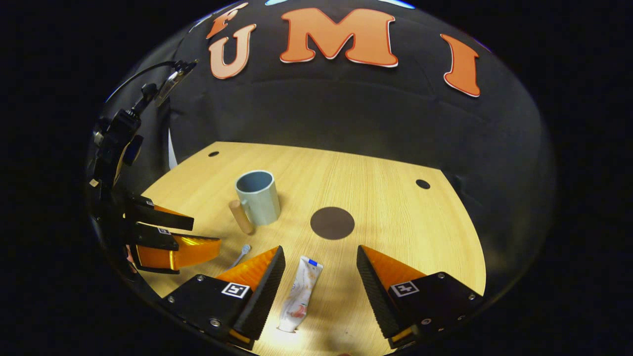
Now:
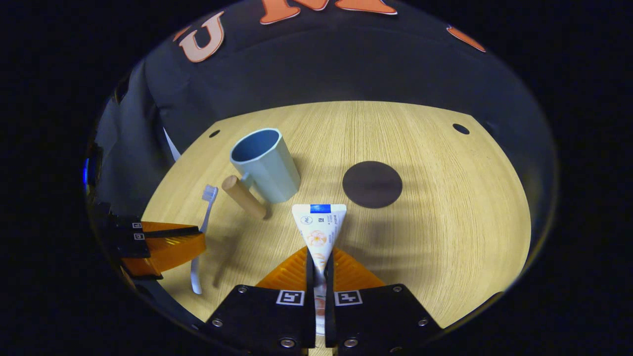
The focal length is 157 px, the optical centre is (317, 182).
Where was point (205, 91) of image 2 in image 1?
[218, 113]
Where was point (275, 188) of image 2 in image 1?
[262, 214]
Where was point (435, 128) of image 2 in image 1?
[397, 183]
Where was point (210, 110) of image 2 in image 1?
[215, 129]
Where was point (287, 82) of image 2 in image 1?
[287, 127]
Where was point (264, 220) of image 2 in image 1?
[249, 235]
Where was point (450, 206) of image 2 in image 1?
[391, 244]
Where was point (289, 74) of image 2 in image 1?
[290, 122]
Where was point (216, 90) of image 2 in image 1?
[227, 115]
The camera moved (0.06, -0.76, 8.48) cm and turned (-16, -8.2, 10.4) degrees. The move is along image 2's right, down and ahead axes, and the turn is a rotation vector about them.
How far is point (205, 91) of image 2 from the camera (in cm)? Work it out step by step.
In image 1: (218, 113)
Lens distortion: too large to triangulate
Depth by eye ≈ 35.7 cm
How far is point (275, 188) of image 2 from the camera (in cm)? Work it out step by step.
In image 1: (262, 214)
Lens distortion: too large to triangulate
Depth by eye ≈ 20.2 cm
